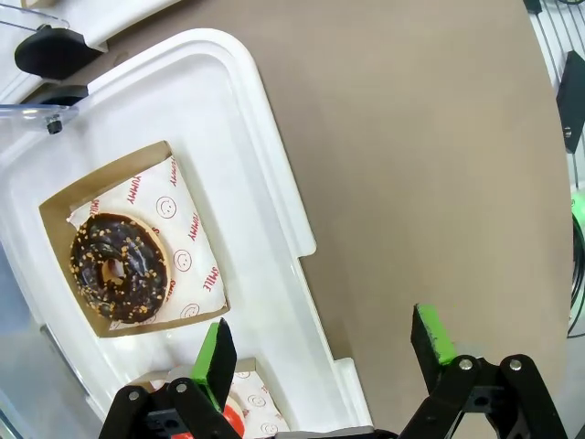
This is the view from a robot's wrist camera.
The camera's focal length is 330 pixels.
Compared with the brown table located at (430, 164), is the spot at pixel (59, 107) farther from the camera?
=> no
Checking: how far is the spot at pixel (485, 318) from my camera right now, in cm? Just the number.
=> 29.8
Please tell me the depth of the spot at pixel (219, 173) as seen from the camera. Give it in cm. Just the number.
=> 23.5
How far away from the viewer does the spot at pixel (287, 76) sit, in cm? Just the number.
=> 23.0
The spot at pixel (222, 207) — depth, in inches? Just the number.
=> 9.5
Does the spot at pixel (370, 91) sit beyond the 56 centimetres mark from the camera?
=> no
